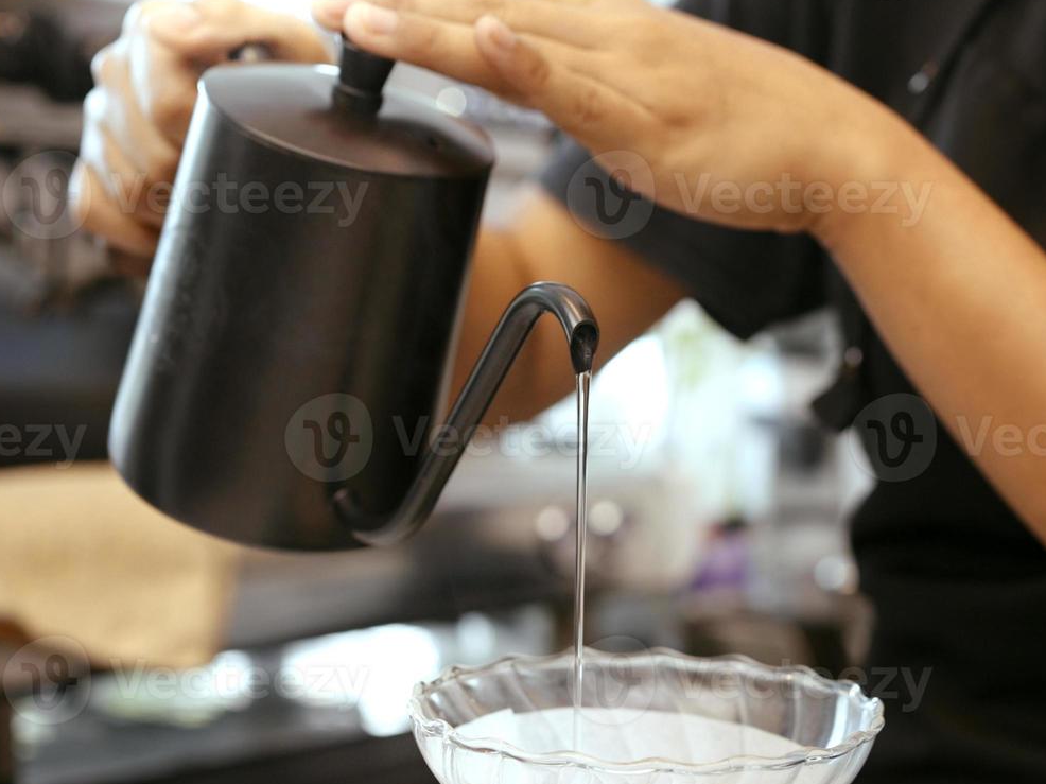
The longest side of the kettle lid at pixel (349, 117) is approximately 81 mm.
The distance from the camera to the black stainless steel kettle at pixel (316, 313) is 674 mm.
